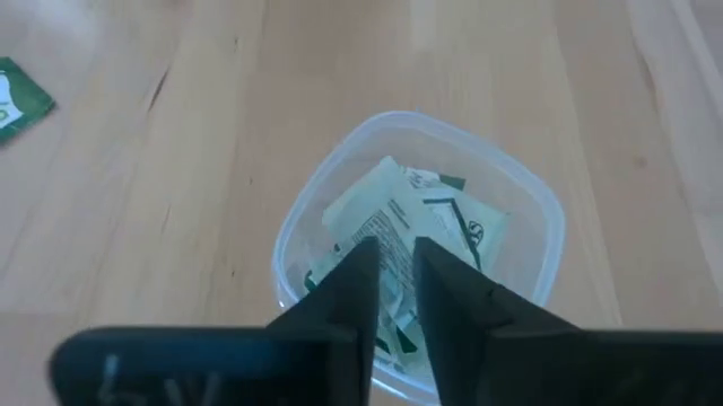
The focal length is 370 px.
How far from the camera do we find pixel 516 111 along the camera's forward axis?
20.5 cm

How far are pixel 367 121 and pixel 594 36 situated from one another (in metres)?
0.16

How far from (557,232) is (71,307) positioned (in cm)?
22.8

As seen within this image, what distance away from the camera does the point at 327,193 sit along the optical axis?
18.2 cm

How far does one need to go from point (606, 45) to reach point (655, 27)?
0.04 m

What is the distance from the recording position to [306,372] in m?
0.03

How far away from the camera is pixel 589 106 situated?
20.8 cm

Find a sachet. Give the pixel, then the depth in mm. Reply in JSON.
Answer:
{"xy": [420, 226], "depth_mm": 132}

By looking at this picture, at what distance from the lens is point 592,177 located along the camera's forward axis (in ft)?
0.62

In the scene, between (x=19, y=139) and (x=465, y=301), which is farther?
(x=19, y=139)

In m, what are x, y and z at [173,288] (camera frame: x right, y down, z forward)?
(-0.085, 0.039, 0.164)

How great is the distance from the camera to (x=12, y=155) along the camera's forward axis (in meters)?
0.19

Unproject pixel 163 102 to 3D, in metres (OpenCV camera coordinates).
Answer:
(-0.111, -0.056, 0.203)

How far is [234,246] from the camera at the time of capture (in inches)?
6.77

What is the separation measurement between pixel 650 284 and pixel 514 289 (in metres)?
0.07

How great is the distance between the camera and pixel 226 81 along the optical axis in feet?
0.69

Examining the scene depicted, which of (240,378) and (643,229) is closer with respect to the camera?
(240,378)

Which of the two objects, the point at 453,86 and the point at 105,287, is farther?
the point at 453,86
